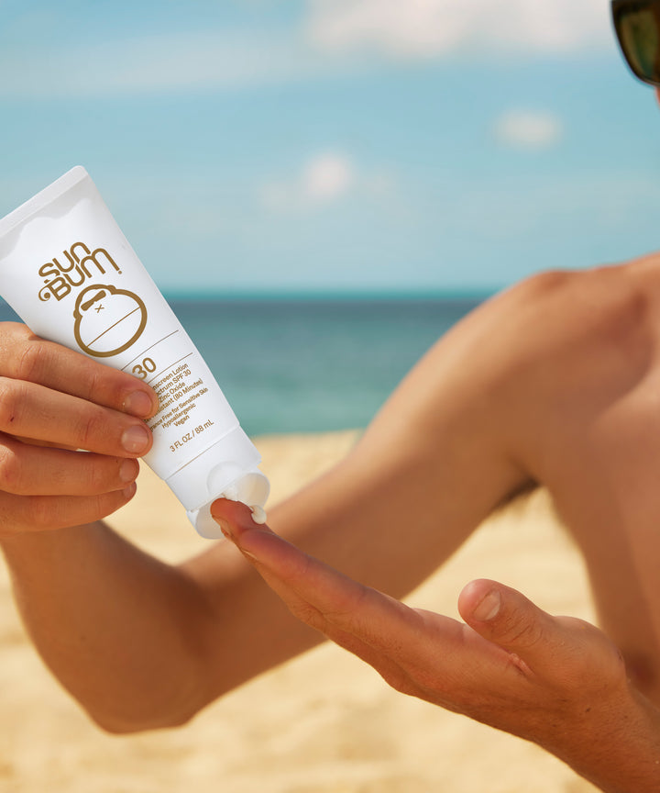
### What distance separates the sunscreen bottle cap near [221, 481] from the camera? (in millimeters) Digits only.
499

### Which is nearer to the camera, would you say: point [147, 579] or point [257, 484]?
point [257, 484]

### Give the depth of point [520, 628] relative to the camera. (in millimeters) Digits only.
441

